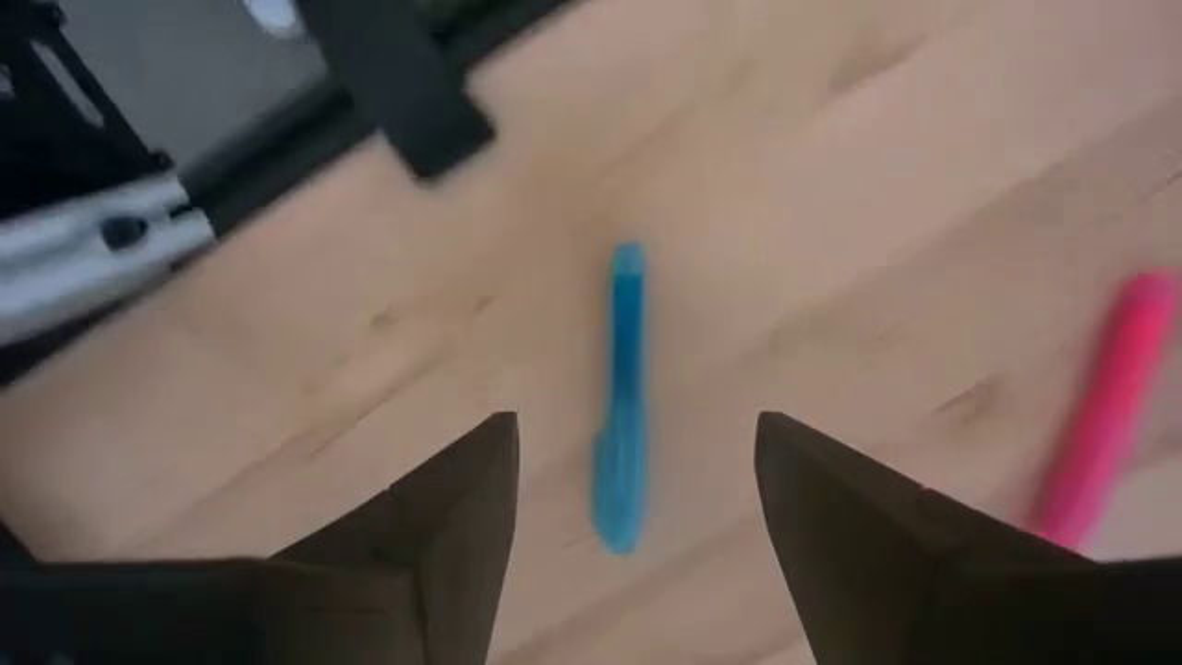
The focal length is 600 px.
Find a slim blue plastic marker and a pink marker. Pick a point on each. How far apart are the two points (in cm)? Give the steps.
Slim blue plastic marker: pixel (621, 446), depth ≈ 18.2 cm
Pink marker: pixel (1097, 442), depth ≈ 17.4 cm
Gap in the image plane ≈ 14.0 cm
Depth gap = 18.2 - 17.4 = 0.8 cm
Distance = √(gap in the image plane² + depth gap²) = √(14.0² + 0.8²) = 14.0 cm
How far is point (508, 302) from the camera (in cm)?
18.2
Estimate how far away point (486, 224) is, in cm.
17.8
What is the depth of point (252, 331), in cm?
19.6
